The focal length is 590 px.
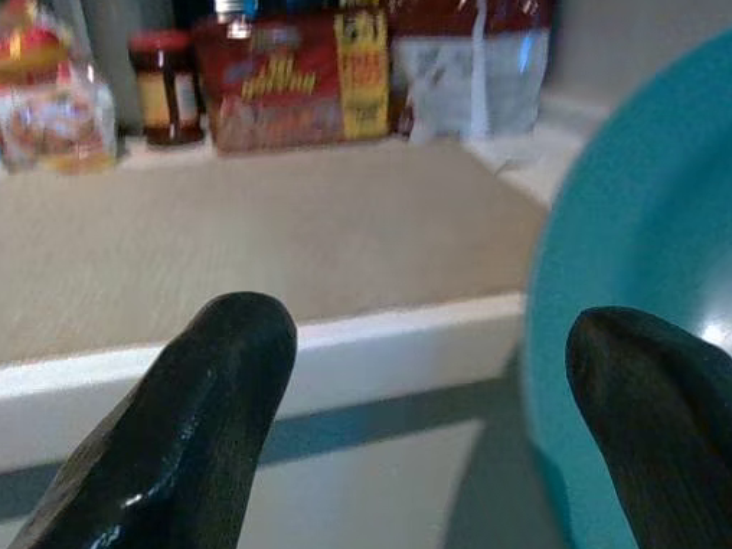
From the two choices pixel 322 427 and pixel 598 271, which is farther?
pixel 322 427

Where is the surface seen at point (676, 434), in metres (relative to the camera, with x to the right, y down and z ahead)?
(0.038, 0.019, 0.070)

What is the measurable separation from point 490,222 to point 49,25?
412 mm

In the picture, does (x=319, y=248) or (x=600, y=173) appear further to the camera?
(x=319, y=248)

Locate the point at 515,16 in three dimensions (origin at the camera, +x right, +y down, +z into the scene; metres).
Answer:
(0.136, -0.236, 0.528)

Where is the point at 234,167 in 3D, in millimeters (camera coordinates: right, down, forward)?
(-112, -91, 502)

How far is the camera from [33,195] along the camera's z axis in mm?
458

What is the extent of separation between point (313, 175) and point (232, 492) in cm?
41.5

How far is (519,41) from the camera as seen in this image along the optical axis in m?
0.537

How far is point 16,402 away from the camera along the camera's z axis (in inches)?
8.90

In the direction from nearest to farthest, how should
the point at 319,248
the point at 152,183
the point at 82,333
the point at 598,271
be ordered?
the point at 598,271, the point at 82,333, the point at 319,248, the point at 152,183

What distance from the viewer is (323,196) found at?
1.408 feet

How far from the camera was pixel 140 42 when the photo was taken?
1.837 ft

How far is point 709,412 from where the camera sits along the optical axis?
6.6cm

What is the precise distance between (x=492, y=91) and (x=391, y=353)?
0.376m

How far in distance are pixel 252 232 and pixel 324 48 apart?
9.39 inches

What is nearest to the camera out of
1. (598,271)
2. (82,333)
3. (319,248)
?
(598,271)

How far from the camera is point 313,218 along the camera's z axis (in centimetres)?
38.8

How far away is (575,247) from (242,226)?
0.856ft

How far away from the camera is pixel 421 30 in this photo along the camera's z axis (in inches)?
20.63

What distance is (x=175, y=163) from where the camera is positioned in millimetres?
524

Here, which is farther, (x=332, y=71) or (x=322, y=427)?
(x=332, y=71)

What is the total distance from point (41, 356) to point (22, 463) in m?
0.043
